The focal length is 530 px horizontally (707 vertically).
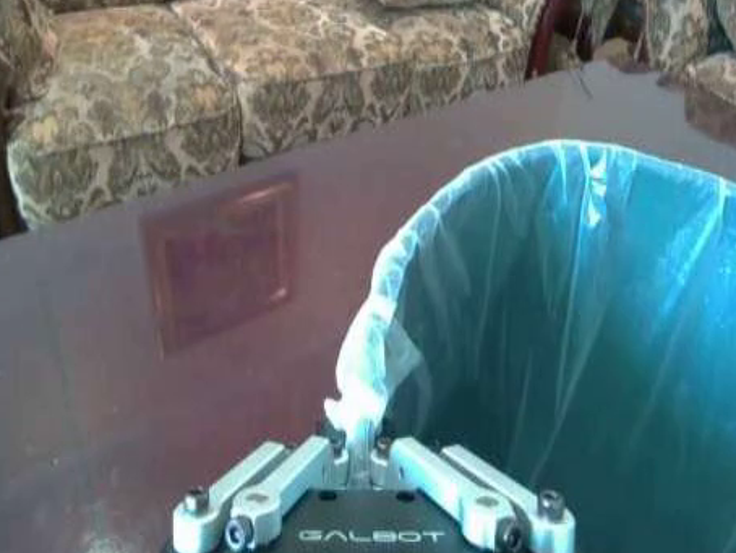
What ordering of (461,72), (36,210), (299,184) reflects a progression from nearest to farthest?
1. (299,184)
2. (36,210)
3. (461,72)

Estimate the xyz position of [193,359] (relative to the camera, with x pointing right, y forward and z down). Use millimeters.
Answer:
(-221, 654, 78)

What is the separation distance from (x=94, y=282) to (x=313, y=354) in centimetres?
32.9

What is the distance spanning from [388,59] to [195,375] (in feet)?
3.59

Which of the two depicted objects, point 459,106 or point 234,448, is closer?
point 234,448

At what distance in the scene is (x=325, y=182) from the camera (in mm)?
960

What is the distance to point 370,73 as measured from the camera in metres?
1.50

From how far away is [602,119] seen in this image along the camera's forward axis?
50.17 inches

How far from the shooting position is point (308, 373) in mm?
660

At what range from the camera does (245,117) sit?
1.34 meters

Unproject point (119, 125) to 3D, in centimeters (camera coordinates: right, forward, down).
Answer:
(-57.2, 116.2, -25.9)

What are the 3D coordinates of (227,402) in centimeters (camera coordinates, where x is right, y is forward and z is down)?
(-16.6, 61.5, 11.2)

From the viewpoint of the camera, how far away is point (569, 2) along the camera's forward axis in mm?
1971

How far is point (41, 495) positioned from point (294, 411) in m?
0.27

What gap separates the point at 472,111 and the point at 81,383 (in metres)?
0.93

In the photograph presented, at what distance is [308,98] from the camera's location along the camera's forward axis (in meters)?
1.41

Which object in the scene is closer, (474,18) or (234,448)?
(234,448)

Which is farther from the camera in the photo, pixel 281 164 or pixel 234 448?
pixel 281 164

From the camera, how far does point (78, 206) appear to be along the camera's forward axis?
3.733 ft

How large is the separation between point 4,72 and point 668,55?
1976mm

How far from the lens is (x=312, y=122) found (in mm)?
1442

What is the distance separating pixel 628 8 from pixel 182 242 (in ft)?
5.70

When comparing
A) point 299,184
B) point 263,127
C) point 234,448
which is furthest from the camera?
point 263,127
